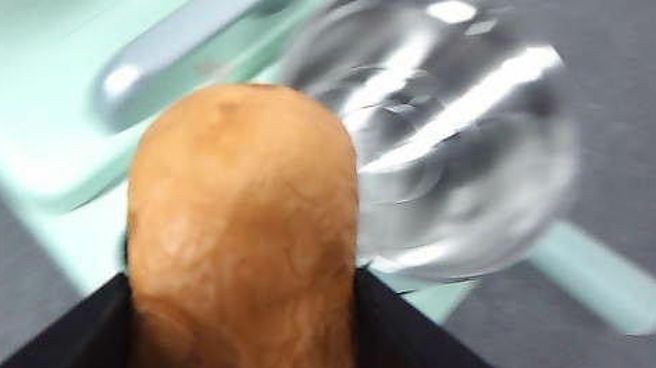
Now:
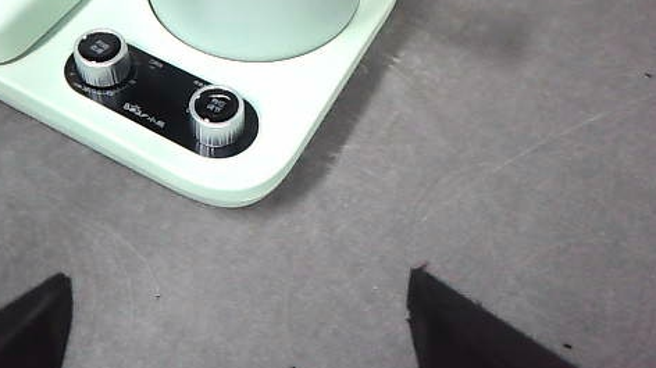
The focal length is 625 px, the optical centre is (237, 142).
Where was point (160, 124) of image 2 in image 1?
hidden
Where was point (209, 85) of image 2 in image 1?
hidden
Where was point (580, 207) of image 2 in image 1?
out of view
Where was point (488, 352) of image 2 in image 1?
on the gripper
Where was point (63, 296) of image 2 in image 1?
on the gripper
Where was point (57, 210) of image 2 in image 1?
out of view
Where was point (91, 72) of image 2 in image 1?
hidden
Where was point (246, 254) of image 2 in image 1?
out of view
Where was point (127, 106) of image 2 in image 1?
hidden
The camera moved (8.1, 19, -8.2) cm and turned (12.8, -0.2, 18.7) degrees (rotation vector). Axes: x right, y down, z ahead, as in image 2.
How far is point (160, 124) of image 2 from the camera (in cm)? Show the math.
In image 1: hidden, so can't triangulate
Depth ≈ 37.8 cm
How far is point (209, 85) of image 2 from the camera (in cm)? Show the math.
In image 1: hidden, so can't triangulate
Depth ≈ 39.3 cm
